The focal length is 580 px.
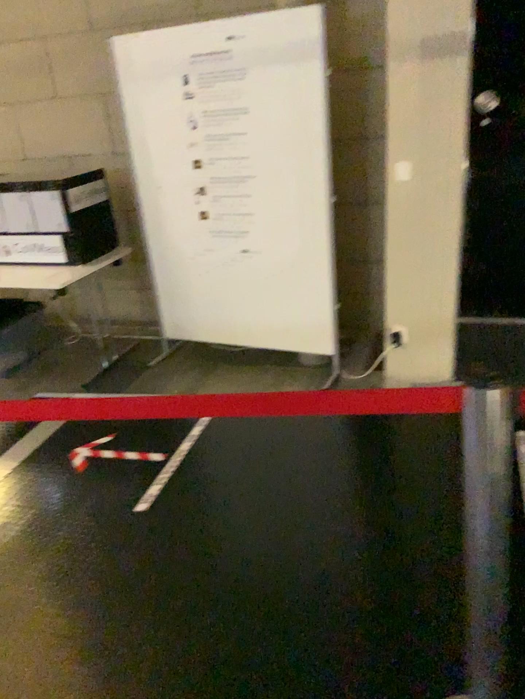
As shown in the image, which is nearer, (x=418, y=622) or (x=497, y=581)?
(x=497, y=581)

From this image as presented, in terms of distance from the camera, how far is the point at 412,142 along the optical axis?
8.38 feet

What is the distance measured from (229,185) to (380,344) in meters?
1.20

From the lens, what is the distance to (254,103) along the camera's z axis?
2.97 metres

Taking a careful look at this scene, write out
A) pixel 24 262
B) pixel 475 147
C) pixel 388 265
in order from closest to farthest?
pixel 475 147, pixel 388 265, pixel 24 262

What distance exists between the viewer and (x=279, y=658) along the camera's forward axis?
164 centimetres

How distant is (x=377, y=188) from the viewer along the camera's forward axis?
2732mm

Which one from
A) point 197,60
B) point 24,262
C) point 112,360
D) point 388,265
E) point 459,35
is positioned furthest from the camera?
point 112,360

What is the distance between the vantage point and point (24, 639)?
1.82 metres

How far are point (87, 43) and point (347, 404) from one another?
382 centimetres

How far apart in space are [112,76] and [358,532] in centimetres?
307

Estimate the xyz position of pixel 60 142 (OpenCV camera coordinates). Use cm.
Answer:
(-144, -143, 414)

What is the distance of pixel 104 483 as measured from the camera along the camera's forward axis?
8.46 feet

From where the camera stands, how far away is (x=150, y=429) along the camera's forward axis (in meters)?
2.95

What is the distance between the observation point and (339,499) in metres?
2.25

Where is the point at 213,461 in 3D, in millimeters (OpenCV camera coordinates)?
(-217, 542, 2617)

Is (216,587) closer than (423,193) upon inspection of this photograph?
Yes

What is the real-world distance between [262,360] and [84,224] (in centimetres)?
148

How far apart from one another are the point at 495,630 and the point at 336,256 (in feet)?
8.83

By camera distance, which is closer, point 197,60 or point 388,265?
point 388,265

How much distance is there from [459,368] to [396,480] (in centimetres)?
89

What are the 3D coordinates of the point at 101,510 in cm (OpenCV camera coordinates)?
(-66, 70, 239)

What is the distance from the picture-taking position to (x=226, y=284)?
11.4 ft
